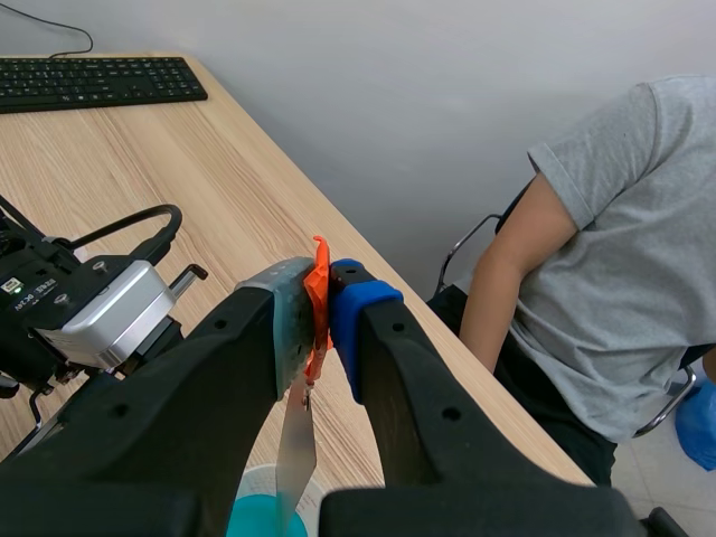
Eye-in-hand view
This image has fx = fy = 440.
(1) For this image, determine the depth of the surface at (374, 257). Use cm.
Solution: From the lens, the surface at (374, 257) is about 61.6cm away.
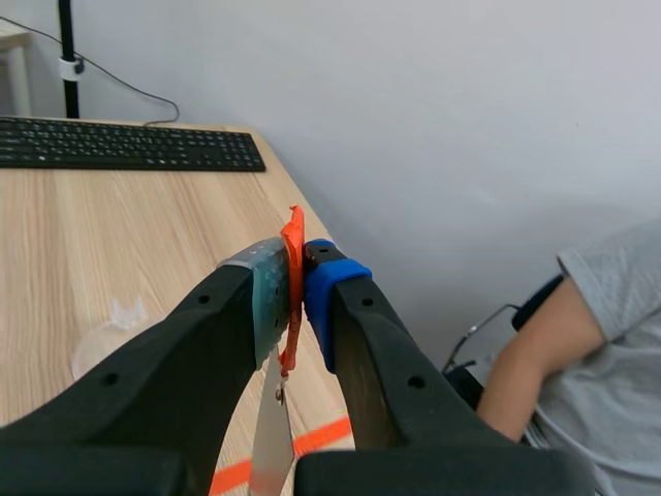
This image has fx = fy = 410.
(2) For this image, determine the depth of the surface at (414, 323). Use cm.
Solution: From the lens, the surface at (414, 323) is about 112.2cm away.
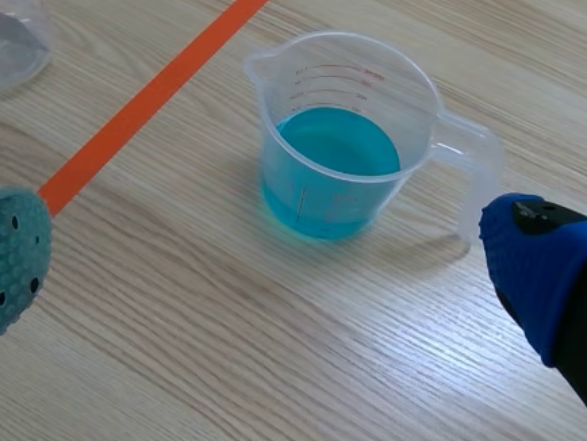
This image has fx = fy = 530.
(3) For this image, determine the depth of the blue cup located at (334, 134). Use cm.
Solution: From the lens, the blue cup located at (334, 134) is about 32.0cm away.
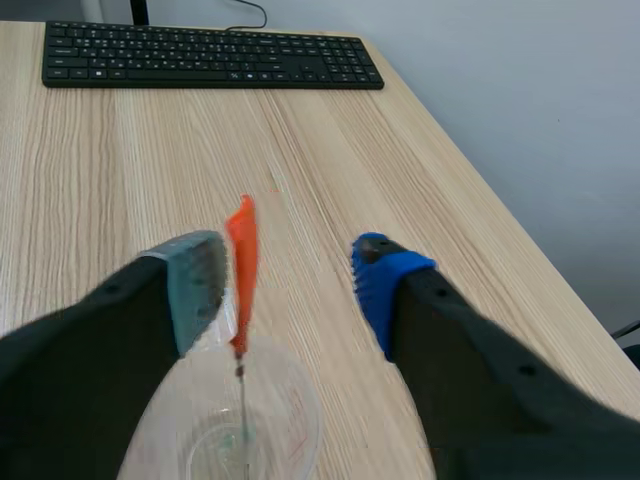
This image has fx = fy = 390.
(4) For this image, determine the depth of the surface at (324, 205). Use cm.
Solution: From the lens, the surface at (324, 205) is about 39.2cm away.
